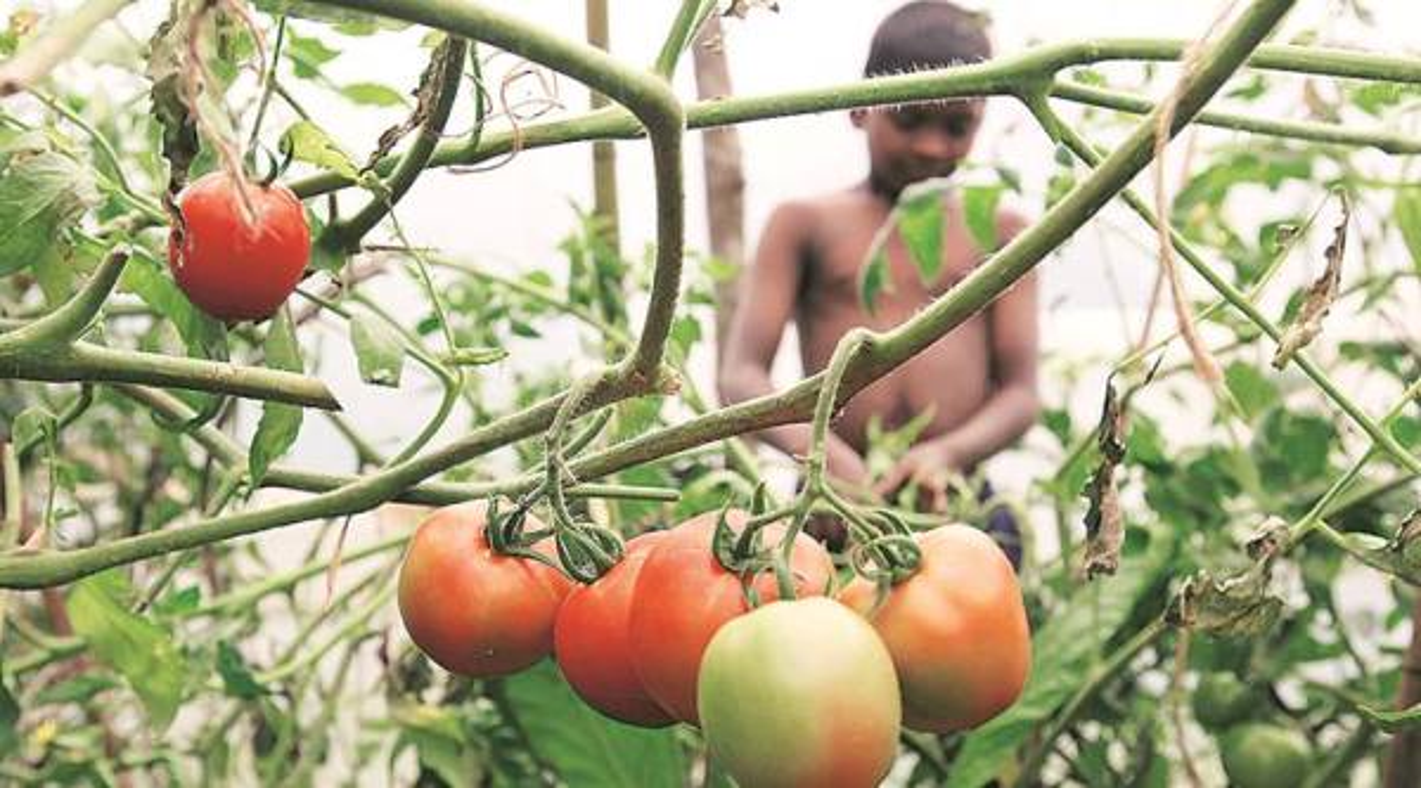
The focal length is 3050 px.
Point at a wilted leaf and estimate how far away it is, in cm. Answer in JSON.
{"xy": [1107, 493], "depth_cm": 111.4}
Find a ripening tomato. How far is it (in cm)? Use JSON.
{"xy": [699, 604], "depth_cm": 104.2}
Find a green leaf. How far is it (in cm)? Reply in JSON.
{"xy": [275, 412], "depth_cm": 123.0}
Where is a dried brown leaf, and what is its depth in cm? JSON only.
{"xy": [1317, 294], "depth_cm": 111.2}
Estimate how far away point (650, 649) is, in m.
1.063
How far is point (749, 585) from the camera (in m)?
1.046
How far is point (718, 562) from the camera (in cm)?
105.2
